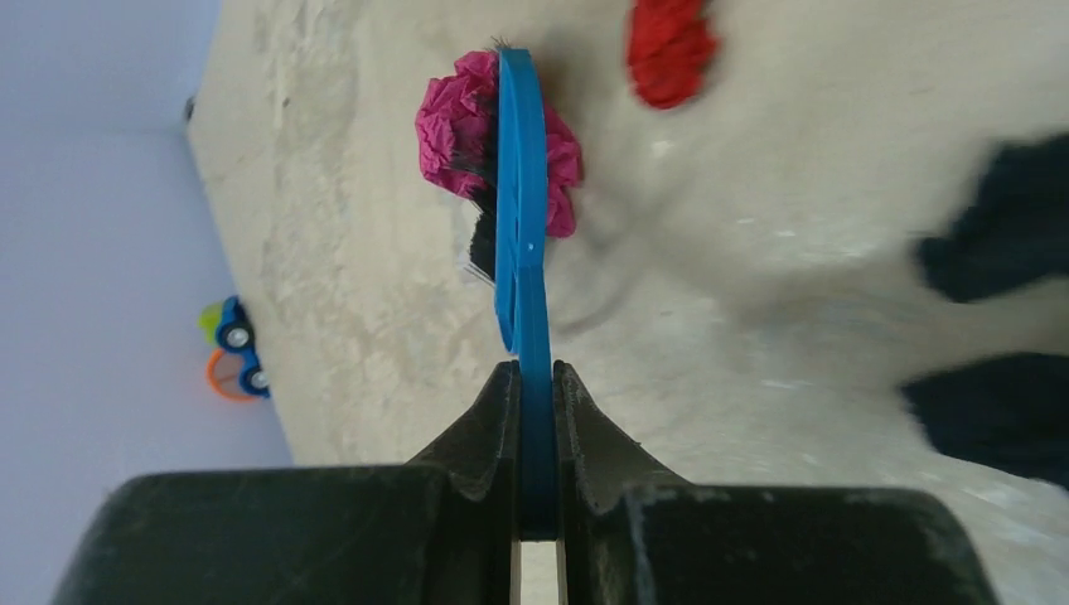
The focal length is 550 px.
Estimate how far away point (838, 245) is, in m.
0.141
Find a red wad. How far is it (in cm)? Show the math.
Pixel: (667, 44)
Edge pixels: (627, 54), (715, 54)
Size in the image = 715 − 627 = 88 px
Real size ≈ 2.5 cm
Distance = focal length × real size ÷ size in the image = 550 × 2.5 ÷ 88 = 15.6 cm
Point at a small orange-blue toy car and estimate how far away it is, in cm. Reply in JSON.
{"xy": [233, 347], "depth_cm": 49.1}
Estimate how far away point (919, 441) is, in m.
0.137
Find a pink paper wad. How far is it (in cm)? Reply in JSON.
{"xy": [441, 139], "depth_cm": 19.9}
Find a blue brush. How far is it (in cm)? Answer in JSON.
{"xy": [521, 240], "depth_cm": 13.5}
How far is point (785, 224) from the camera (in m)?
0.149
